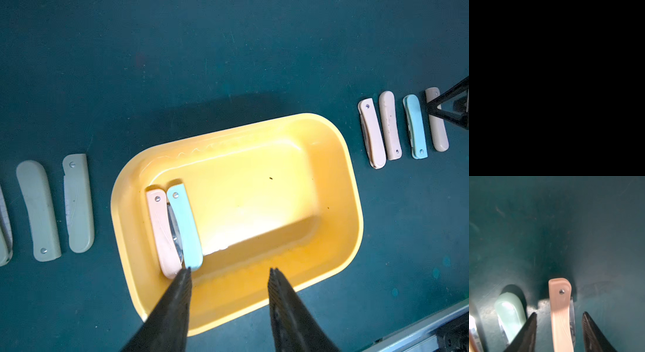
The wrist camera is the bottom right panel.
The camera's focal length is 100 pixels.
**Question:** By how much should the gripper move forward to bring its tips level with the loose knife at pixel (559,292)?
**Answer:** ~0.3 in

